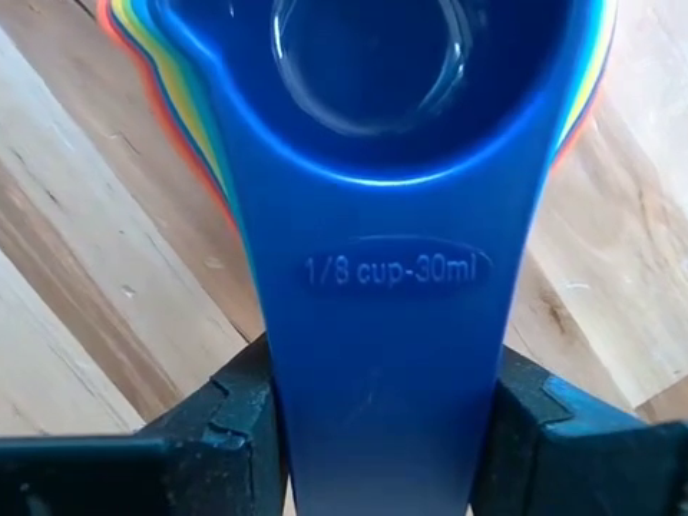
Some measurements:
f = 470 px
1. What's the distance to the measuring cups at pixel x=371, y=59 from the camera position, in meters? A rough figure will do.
Roughly 0.08 m
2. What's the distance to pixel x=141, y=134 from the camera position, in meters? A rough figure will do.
Roughly 0.14 m
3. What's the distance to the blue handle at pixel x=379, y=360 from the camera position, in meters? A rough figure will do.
Roughly 0.08 m
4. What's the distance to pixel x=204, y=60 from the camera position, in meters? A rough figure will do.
Roughly 0.06 m
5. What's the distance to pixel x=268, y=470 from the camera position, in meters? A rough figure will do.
Roughly 0.07 m
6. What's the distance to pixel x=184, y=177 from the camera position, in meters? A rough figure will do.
Roughly 0.14 m
